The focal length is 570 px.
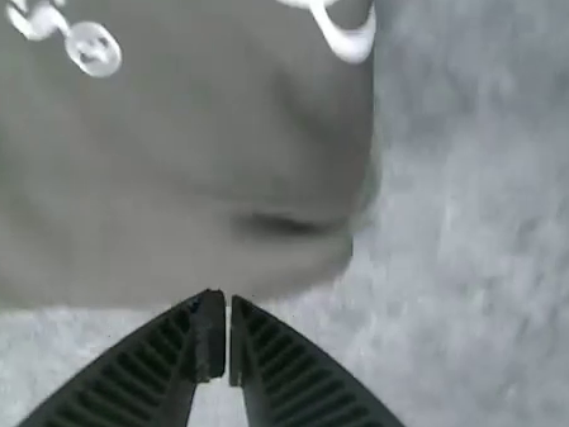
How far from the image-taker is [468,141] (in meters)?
0.178

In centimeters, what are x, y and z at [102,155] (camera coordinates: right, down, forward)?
(-5.7, -1.8, 17.8)

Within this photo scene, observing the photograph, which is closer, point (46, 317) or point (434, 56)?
point (434, 56)

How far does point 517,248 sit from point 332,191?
66 mm

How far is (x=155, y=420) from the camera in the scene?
91 millimetres

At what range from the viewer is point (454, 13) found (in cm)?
16.1

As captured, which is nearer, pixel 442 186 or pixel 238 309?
pixel 238 309

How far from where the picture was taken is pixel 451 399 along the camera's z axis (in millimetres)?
226

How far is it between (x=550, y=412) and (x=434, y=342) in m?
0.060

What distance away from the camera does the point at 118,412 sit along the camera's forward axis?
0.091m

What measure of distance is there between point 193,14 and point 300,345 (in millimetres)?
99

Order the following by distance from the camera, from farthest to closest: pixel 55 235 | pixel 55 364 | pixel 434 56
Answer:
pixel 55 364 → pixel 55 235 → pixel 434 56

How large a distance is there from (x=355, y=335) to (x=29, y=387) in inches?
5.11

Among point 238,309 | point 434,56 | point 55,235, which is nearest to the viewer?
point 238,309

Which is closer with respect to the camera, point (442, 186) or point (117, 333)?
point (442, 186)

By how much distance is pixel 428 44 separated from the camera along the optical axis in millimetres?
165

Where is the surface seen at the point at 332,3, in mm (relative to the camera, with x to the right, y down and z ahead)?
(13, -58, 158)

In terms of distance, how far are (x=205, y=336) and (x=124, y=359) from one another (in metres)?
0.020

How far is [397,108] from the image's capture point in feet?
0.568

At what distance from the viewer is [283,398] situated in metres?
0.098

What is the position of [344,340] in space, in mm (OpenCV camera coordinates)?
(22, 47, 213)

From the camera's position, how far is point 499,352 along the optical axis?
215 mm

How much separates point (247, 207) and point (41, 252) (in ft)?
0.244
